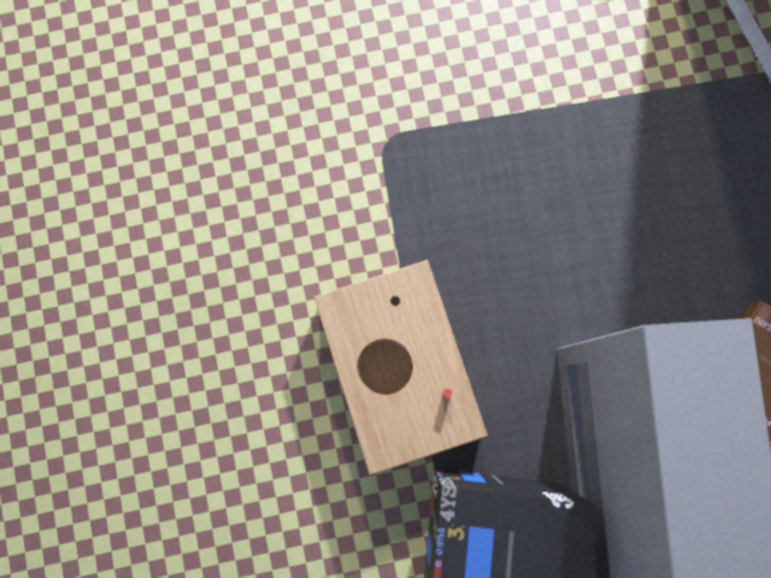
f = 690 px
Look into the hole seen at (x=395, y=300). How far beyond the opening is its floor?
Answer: About 7 millimeters.
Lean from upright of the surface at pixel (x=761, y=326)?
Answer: About 90 degrees.
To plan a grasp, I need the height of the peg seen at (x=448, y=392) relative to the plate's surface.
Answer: About 9 millimeters.
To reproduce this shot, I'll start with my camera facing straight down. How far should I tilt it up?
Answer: About 8 degrees.
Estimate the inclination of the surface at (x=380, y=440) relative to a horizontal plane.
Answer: About 0 degrees.
